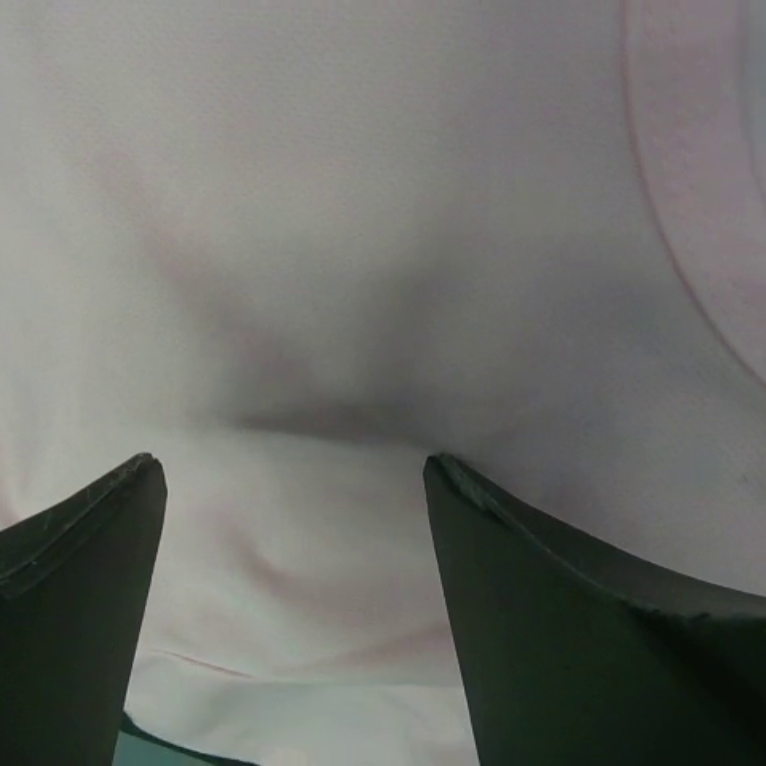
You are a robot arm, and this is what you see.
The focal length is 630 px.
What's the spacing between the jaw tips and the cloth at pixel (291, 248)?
The gap is 5.1 cm.
